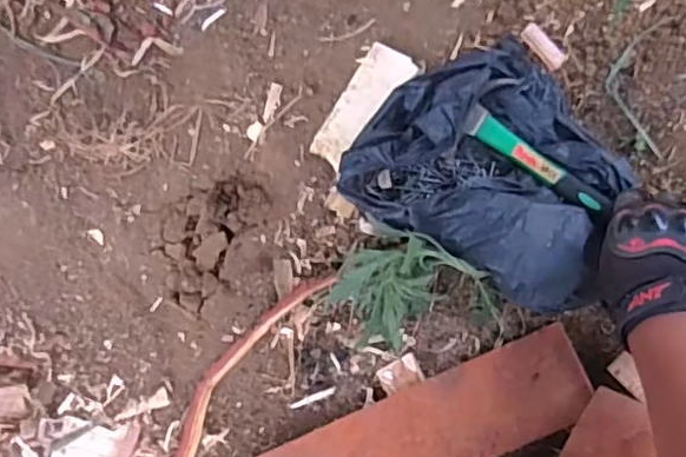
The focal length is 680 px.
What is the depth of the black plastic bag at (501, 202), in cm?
63.4
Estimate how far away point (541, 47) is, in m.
0.65
